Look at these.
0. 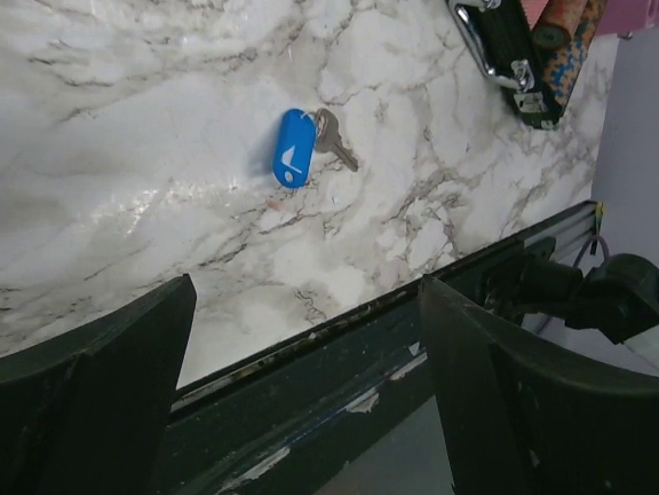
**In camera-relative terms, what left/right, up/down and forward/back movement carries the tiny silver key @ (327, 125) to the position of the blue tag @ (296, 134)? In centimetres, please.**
1.7 centimetres left; 1.1 centimetres down; 2.5 centimetres back.

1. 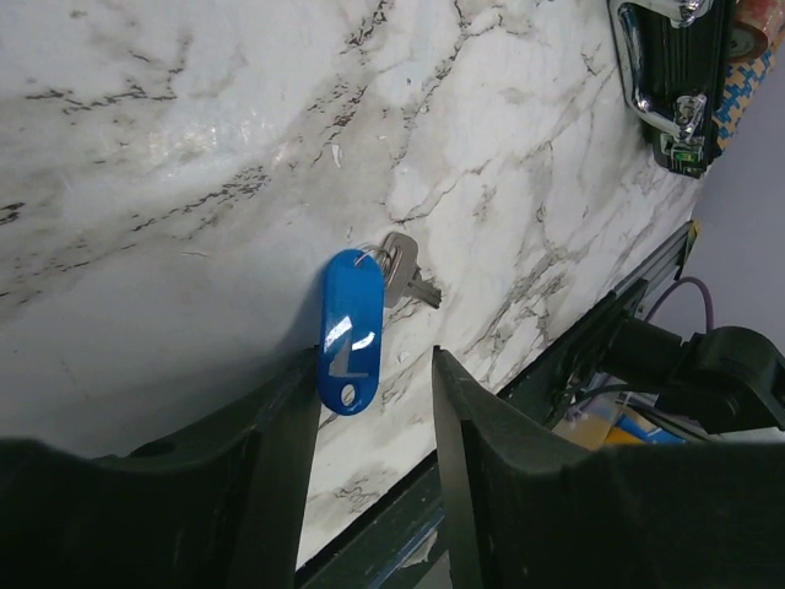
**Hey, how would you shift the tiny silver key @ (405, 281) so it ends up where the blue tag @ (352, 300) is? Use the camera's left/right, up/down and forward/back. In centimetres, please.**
1.6 centimetres left; 0.7 centimetres down; 3.2 centimetres back.

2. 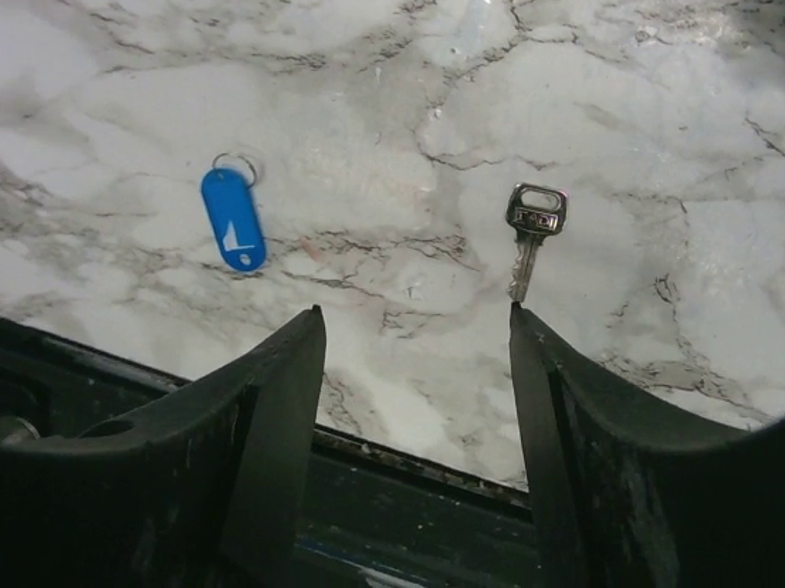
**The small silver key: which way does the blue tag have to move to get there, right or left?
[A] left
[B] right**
[B]

